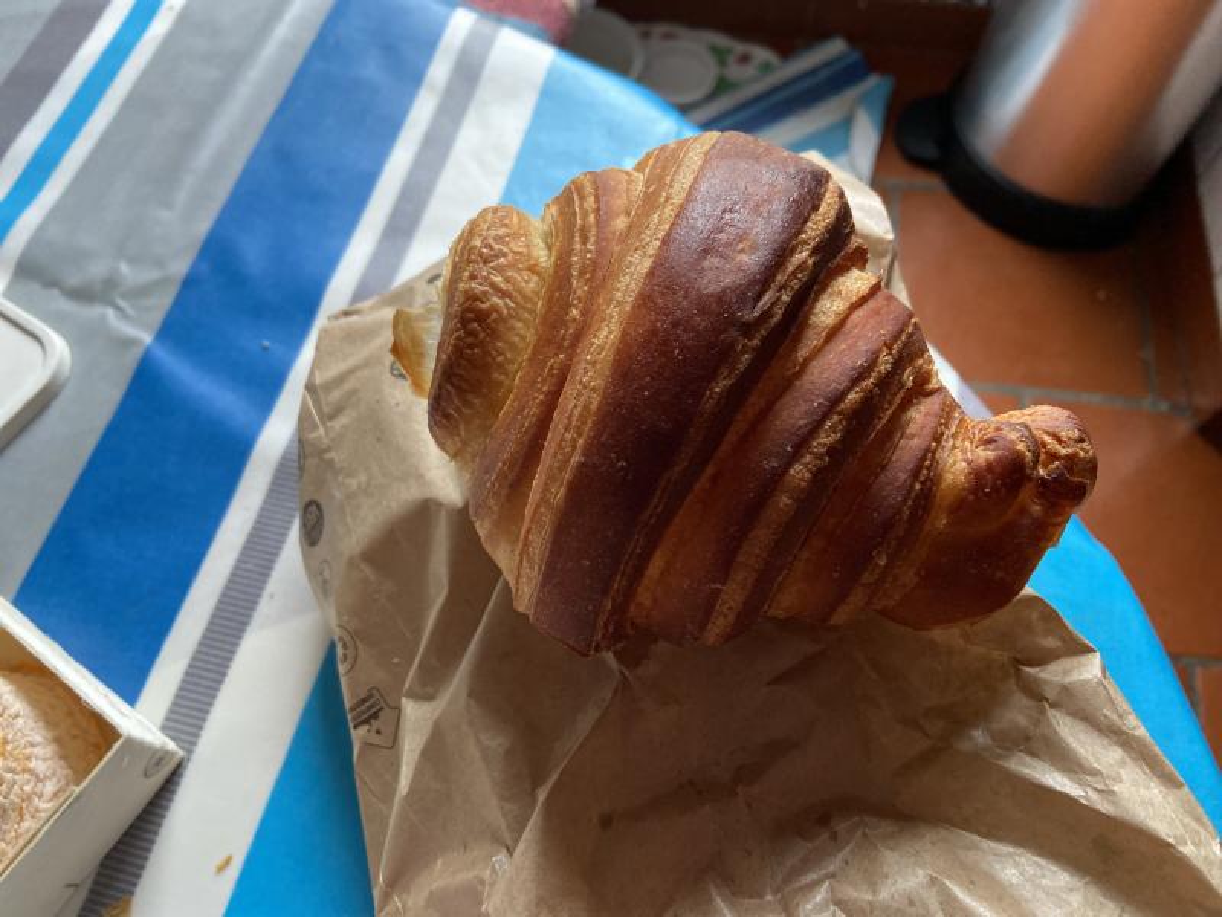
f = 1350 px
<question>What's the distance to the baked croissant at <723, 414> from the camera position?
(A) 14.7 cm (B) 28.3 cm</question>
<answer>(B) 28.3 cm</answer>
